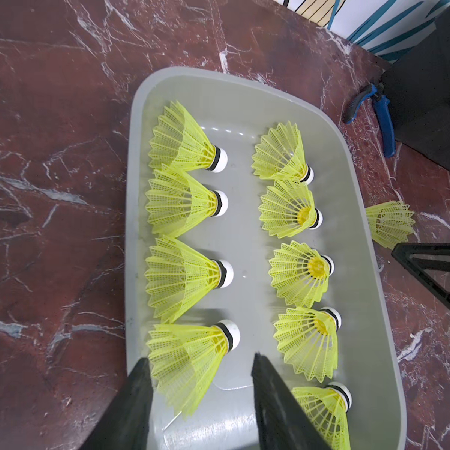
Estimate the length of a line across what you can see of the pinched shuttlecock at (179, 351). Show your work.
Actual size ~ 5.6 cm
Endpoints: (149, 332), (214, 374)
Size in pixels = sqrt((214 - 149)**2 + (374 - 332)**2) = 77 px
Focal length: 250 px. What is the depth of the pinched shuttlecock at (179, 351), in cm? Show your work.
Depth = focal length * actual size / size in pixels = 250 * 5.6 / 77 = 18.2 cm
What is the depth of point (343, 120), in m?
0.423
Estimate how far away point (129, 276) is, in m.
0.168
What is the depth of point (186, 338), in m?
0.185
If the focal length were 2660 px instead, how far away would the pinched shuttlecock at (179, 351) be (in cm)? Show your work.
Depth = focal length * actual size / size in pixels = 2660 * 5.6 / 77 = 193.5 cm
